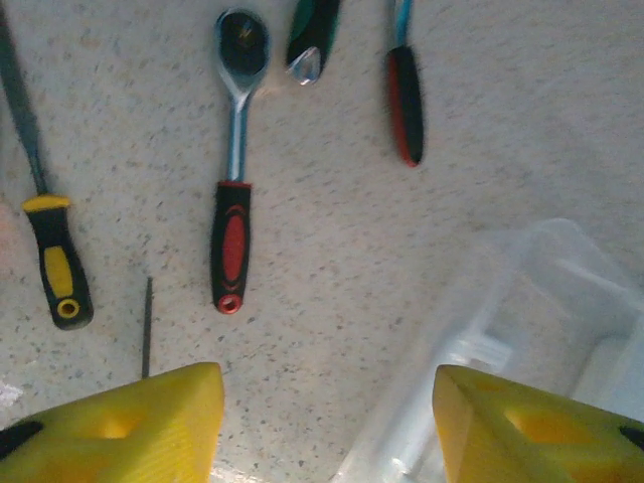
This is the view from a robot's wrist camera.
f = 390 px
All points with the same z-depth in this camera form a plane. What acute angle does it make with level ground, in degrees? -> 22
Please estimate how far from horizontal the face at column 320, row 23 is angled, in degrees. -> 8
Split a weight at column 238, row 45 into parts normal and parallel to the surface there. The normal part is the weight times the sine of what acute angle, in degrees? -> 89
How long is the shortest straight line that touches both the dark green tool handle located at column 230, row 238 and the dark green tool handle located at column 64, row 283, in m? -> 0.053
